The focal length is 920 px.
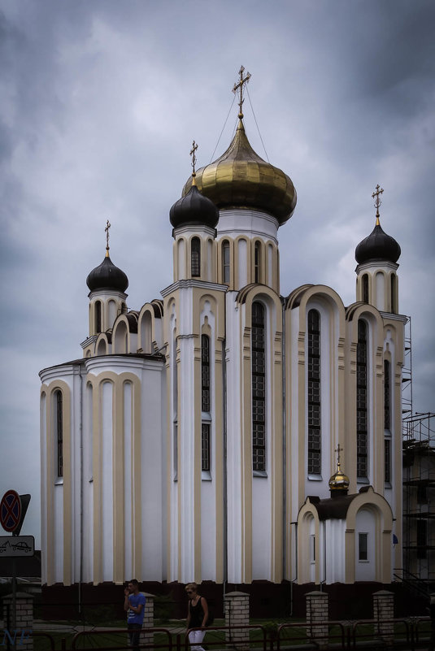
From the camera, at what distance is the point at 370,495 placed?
1005 inches

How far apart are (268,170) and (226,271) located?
368cm

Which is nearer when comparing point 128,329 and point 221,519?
point 221,519

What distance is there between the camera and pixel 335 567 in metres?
25.1

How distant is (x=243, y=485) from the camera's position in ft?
85.0

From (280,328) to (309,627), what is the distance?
10.7 meters

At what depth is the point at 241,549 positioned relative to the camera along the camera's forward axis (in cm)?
2561

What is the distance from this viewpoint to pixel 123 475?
26188mm

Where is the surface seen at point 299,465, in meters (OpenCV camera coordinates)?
(2.40, 4.08, 26.77)

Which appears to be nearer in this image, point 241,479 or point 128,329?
point 241,479

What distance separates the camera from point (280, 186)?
30.6 metres

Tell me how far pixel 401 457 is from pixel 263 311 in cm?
674

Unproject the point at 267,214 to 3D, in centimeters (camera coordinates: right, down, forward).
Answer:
(166, -373, 3072)

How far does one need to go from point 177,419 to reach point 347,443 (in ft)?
18.1

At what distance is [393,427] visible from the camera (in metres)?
29.4

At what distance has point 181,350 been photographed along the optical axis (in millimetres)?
26234

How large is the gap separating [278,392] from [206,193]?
24.5ft

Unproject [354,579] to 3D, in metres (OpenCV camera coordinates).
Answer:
(3.74, 6.91, 24.98)

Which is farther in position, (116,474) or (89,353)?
(89,353)

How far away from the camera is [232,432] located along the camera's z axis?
26344 millimetres

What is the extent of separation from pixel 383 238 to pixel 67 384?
38.4 ft
